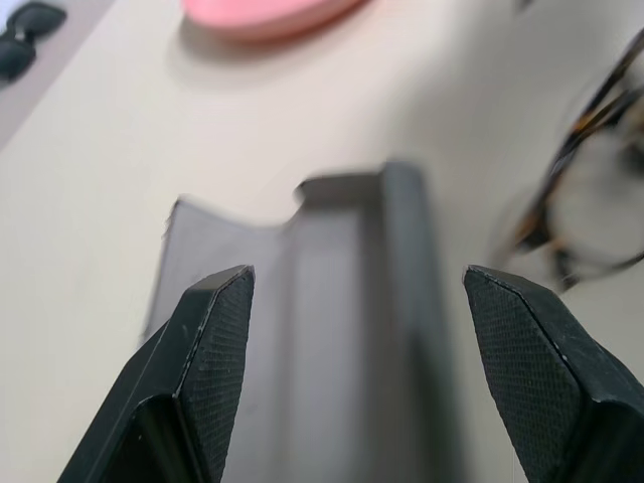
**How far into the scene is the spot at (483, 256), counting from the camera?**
About 15.3 cm.

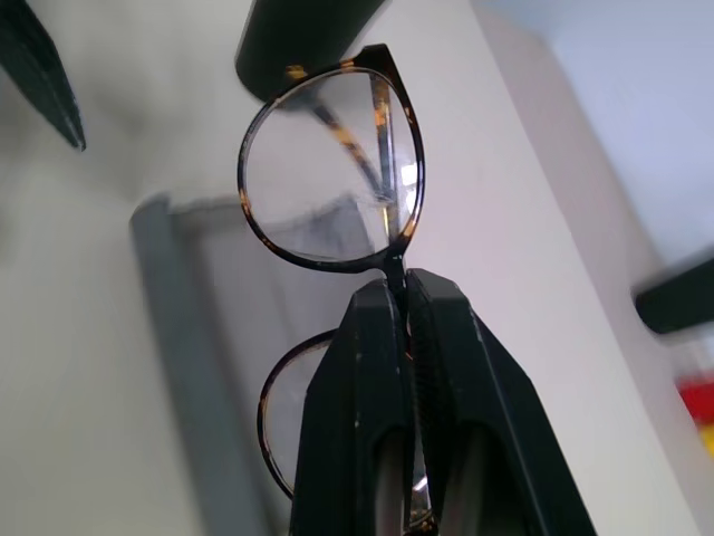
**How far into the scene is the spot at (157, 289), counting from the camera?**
About 19.9 cm.

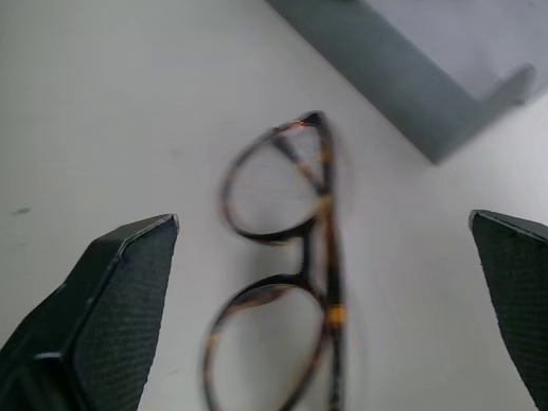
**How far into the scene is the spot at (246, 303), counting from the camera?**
About 15.0 cm.

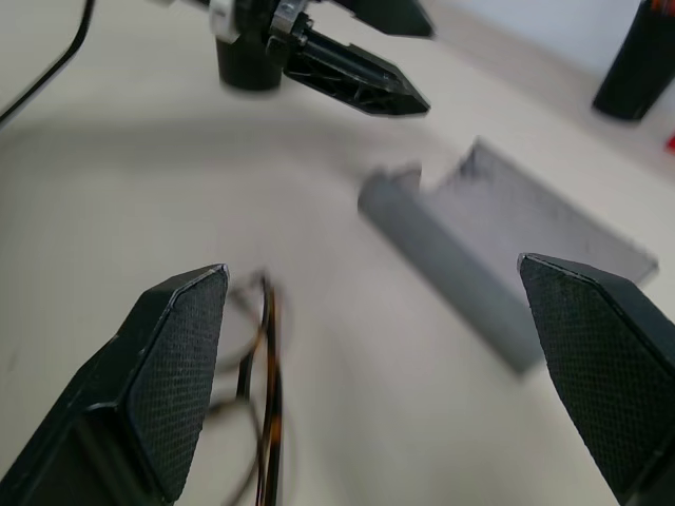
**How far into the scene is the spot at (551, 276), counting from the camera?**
About 8.8 cm.

